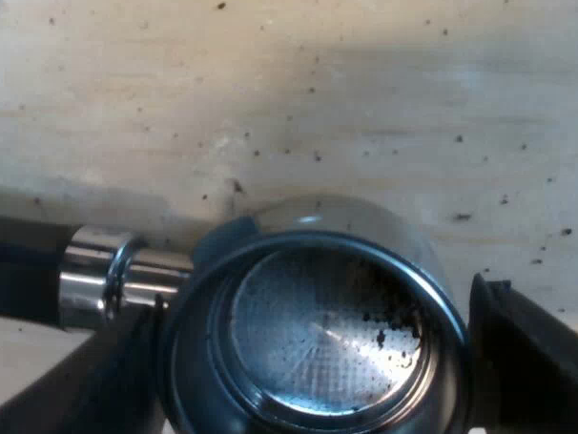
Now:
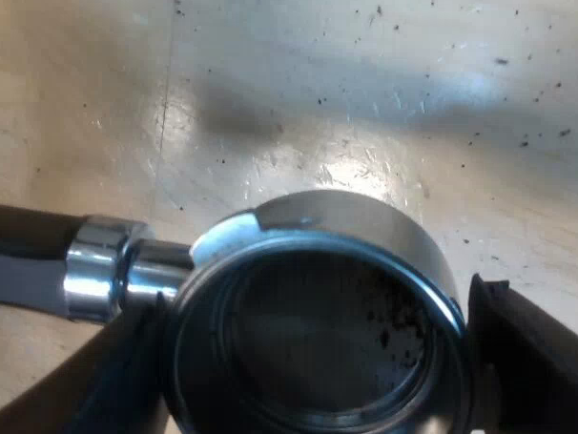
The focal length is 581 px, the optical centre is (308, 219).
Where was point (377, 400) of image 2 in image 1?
moved
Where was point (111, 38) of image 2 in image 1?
out of view
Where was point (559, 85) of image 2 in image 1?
[566, 229]
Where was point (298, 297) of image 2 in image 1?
moved
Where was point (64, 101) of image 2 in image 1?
out of view
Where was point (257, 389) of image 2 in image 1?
moved
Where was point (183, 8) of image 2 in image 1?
out of view
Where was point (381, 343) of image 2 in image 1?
moved
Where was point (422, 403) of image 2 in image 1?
moved
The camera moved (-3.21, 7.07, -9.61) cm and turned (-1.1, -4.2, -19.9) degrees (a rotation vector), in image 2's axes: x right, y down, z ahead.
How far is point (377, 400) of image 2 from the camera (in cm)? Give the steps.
Same point in image 1: it moved, so can't triangulate
Depth by eye ~ 13.1 cm
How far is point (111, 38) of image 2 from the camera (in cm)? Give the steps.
Same point in image 1: out of view, so can't triangulate
Depth by eye ~ 28.5 cm
